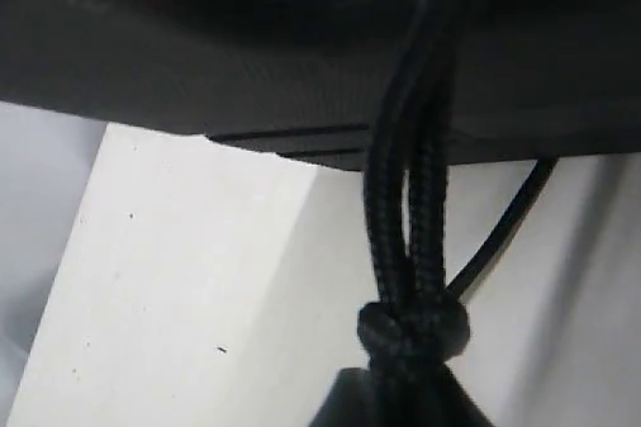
Query: Do you know how wide the knot at <408, 342> is?
Result: 0.013m
Query: Roughly how long would you say the knot at <408, 342> is?
Result: 0.021m
